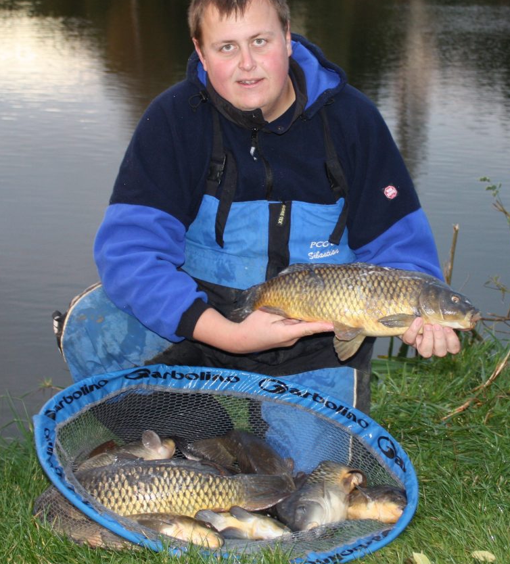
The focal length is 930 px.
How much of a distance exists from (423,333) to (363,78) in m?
9.21

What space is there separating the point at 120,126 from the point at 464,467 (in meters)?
6.12

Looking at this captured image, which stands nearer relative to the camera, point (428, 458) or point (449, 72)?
point (428, 458)

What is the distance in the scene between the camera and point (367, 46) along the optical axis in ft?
45.6

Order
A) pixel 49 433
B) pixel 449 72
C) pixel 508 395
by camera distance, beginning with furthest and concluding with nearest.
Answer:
pixel 449 72 > pixel 508 395 > pixel 49 433

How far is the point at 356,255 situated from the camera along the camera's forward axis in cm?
287

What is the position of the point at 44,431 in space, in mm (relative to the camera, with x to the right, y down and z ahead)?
(-506, 359, 2251)

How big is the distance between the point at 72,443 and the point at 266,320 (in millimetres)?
616

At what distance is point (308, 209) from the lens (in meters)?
2.70

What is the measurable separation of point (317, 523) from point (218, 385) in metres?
0.50

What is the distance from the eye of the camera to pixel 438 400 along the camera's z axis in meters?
3.22

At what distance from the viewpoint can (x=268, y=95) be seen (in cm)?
256

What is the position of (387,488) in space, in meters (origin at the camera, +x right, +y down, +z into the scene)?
(0.34, 0.52, 2.35)

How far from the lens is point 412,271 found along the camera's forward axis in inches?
96.3

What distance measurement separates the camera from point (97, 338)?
2.68 metres

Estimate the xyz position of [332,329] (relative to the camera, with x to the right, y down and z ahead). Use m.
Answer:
(0.20, 0.12, 2.41)

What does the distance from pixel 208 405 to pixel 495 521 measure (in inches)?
33.3

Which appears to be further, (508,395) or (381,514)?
(508,395)

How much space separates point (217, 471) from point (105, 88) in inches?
319

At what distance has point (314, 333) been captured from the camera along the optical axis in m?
2.46

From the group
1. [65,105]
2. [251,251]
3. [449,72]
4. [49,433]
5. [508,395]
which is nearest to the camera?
[49,433]

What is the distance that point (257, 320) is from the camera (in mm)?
2391

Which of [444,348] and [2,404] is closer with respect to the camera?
[444,348]
